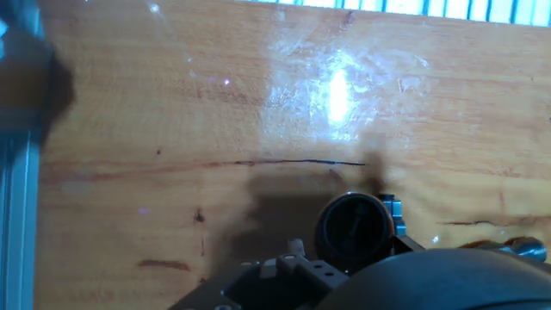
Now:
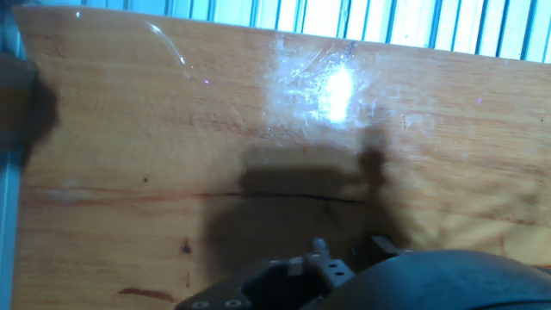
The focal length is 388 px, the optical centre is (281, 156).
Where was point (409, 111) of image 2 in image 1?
[405, 75]
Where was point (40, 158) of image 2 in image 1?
[57, 135]
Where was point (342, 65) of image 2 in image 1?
[341, 33]
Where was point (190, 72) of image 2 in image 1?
[198, 46]
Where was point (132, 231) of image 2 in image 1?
[147, 201]
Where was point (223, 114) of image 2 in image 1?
[230, 85]
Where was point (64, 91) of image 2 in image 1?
[79, 70]
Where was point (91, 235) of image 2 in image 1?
[108, 207]
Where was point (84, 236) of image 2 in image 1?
[102, 208]
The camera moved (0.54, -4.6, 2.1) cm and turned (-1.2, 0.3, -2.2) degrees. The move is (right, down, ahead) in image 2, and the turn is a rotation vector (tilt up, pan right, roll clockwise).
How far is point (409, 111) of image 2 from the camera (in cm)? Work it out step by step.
In image 1: (405, 75)
Lens distortion: small
Without the rotation = (405, 75) rotated by (1.2, -0.3, 2.2) degrees = (406, 71)
Disparity in y = 71 - 111 = -40 px
Pixels from centre = 71 - 156 = -85 px
Depth = (focal length * move down - pixels from centre * move ahead) / disparity = (388 * (-4.6) - (-85) * 2.1) / (-40) = (-1784.8 - (-178.5)) / (-40) = -1606.3 / (-40) = 40.2 cm
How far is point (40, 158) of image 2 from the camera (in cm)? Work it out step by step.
In image 1: (57, 135)
Lens distortion: small
Without the rotation = (57, 135) rotated by (1.2, -0.3, 2.2) degrees = (55, 118)
Disparity in y = 118 - 158 = -40 px
Pixels from centre = 118 - 156 = -38 px
Depth = (focal length * move down - pixels from centre * move ahead) / disparity = (388 * (-4.6) - (-38) * 2.1) / (-40) = (-1784.8 - (-79.8)) / (-40) = -1705 / (-40) = 42.6 cm
